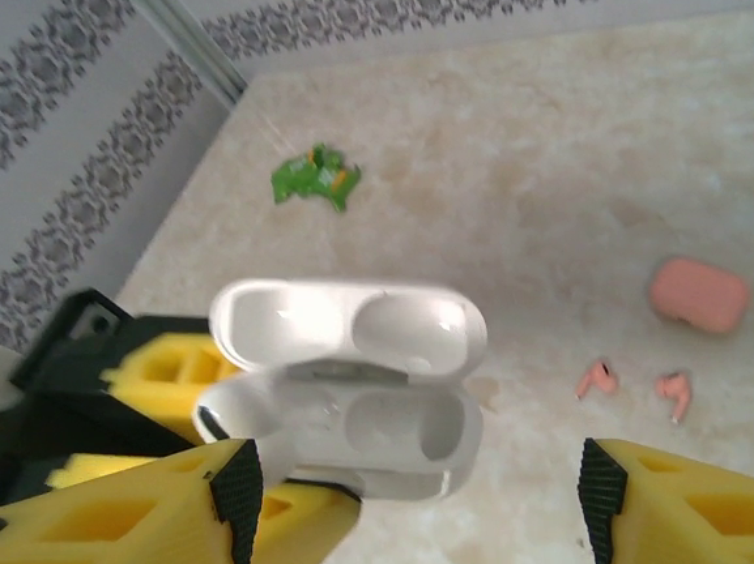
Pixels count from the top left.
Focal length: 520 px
Input: If a robot that mixes up left and right were told to grab the one on the right in this view, which of the pink earbud at (672,385) or the case lid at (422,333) would it grab? Format: JSON
Output: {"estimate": "the case lid"}
Input: With only rightward moves allowed in the camera's view, which of the pink earbud at (672,385) or the case lid should be moved to close the gap between them? Format: JSON
Output: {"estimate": "the case lid"}
Input: With view-space z negative in front of the camera, would the case lid or the pink earbud at (672,385) have a z of smaller magnitude? Answer the pink earbud at (672,385) or the case lid. Format: JSON
Output: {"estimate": "the case lid"}
Input: Would the pink earbud at (672,385) take up more of the picture if it were relocated to the case lid's position? Format: JSON
Output: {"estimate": "yes"}
